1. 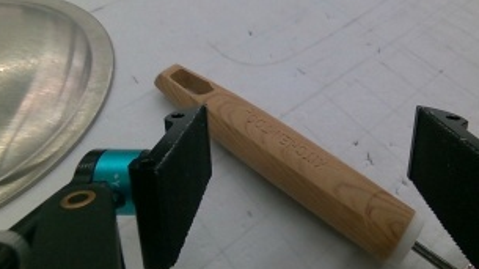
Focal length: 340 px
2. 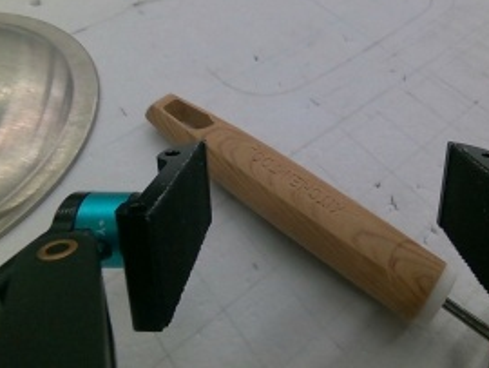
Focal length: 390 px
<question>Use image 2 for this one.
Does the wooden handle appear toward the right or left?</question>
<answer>right</answer>
